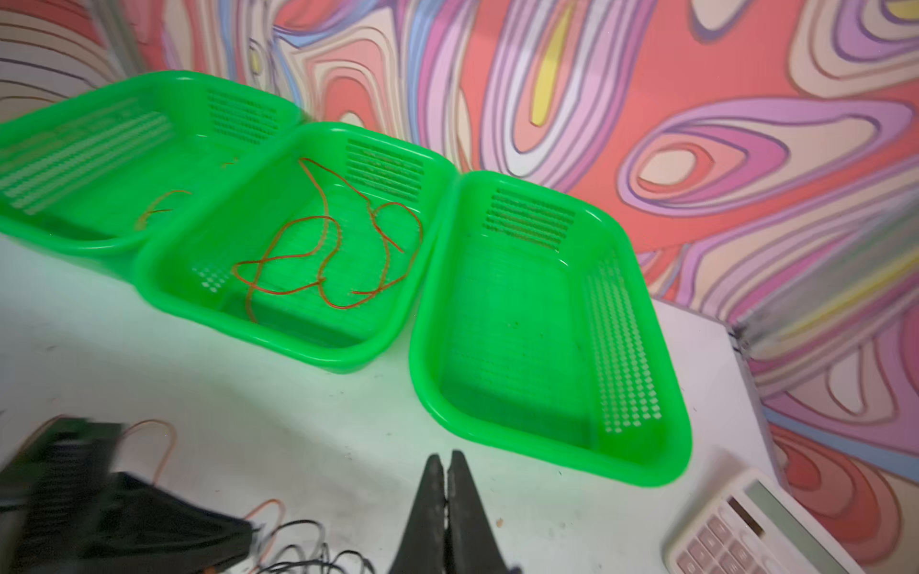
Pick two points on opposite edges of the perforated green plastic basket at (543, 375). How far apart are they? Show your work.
Actual size ≈ 26.6 cm
Edges: (424, 290), (669, 358)
Apparent size = sqrt((669 - 424)^2 + (358 - 290)^2) = 254 px
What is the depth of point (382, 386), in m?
0.368
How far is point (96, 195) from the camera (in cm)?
46.2
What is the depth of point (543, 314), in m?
0.467
